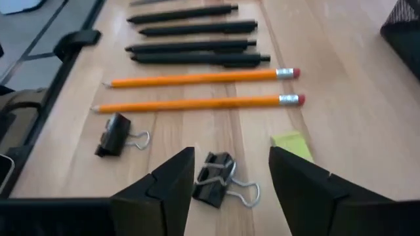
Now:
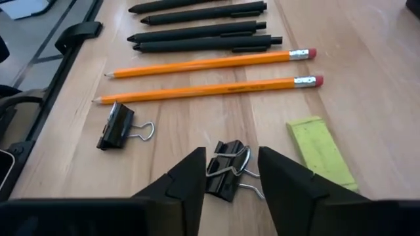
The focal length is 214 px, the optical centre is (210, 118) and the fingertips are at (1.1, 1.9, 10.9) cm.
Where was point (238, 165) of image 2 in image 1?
[225, 175]
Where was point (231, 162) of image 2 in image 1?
[219, 172]
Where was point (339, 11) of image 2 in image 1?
[322, 34]
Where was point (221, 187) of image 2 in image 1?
[210, 194]
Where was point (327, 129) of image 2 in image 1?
[306, 144]
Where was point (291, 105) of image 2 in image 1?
[276, 121]
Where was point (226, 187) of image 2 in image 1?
[214, 194]
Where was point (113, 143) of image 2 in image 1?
[111, 151]
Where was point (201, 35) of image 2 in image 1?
[195, 49]
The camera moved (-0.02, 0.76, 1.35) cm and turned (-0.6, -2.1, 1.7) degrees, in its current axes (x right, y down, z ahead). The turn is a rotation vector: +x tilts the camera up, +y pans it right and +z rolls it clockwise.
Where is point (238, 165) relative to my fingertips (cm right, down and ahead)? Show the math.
Match in image 1: (225, 175)
Lens distortion: small
Corrected for the turn = (225, 175) rotated by (0.6, 2.1, -1.7) degrees = (235, 172)
Parallax in y = 172 − 165 = 7 px, too small to triangulate
Estimated depth ≈ 12.5 cm
Right of the camera = (x − centre x) × depth / focal length = (238 − 210) × 12.5 / 214 = 1.6 cm
Down from the camera = (y − centre y) × depth / focal length = (165 − 118) × 12.5 / 214 = 2.7 cm
From the fingertips = (right, down, depth) − fingertips = (1.6, 2.7, 12.5) − (1.1, 1.9, 10.9) = (0.5, 0.8, 1.6) cm
Between the fingers? maybe
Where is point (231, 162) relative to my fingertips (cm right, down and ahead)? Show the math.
Match in image 1: (219, 172)
Lens distortion: small
Corrected for the turn = (219, 172) rotated by (0.6, 2.1, -1.7) degrees = (228, 169)
Parallax in y = 169 − 162 = 7 px, too small to triangulate
Estimated depth ≈ 12.3 cm
Right of the camera = (x − centre x) × depth / focal length = (231 − 210) × 12.3 / 214 = 1.2 cm
Down from the camera = (y − centre y) × depth / focal length = (162 − 118) × 12.3 / 214 = 2.5 cm
From the fingertips = (right, down, depth) − fingertips = (1.2, 2.5, 12.3) − (1.1, 1.9, 10.9) = (0.1, 0.6, 1.4) cm
Between the fingers? maybe
